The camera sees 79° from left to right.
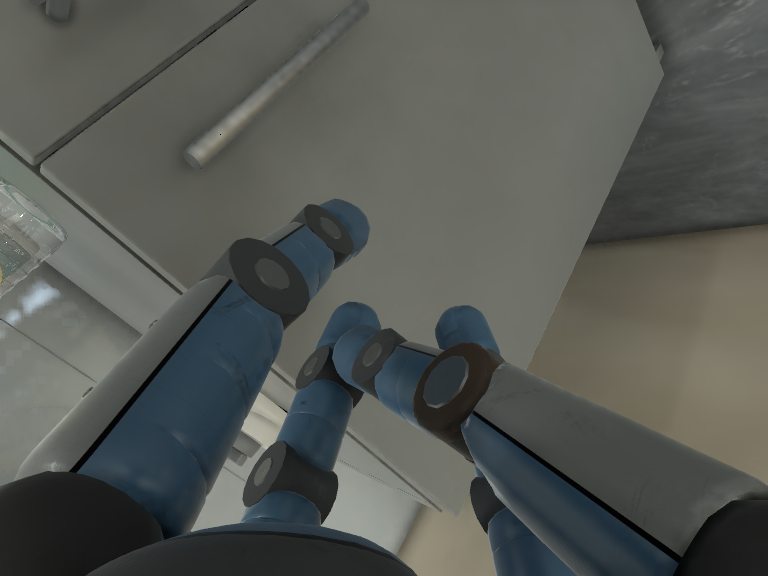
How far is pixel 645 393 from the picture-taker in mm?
813

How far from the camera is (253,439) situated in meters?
0.441

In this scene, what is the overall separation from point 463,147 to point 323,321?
0.216 m

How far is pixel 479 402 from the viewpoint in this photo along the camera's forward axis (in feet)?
0.287

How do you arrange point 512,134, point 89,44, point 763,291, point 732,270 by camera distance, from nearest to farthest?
point 89,44 → point 512,134 → point 763,291 → point 732,270

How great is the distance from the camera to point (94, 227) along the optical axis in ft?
0.894

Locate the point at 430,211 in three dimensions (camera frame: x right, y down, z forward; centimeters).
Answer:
(4.0, -6.6, 40.0)

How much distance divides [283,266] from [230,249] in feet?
0.046

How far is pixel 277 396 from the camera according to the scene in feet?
1.335

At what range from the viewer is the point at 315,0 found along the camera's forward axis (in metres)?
0.337

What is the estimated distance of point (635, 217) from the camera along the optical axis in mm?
1044

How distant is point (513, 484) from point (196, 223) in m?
0.256

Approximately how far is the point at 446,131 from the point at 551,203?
0.169 m

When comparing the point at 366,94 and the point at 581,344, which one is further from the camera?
the point at 581,344

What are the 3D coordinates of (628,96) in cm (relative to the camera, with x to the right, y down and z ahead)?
(33.6, -26.3, 63.8)

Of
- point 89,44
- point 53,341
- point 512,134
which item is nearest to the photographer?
point 89,44

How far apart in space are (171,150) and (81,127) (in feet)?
0.148

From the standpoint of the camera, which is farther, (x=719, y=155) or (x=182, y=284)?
(x=719, y=155)

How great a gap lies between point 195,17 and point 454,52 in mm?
234

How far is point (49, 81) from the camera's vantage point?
0.238 m

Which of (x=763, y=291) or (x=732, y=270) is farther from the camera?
(x=732, y=270)

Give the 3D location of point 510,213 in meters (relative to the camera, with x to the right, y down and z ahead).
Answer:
(0.128, -0.075, 0.469)

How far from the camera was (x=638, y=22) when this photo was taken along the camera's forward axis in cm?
66.5
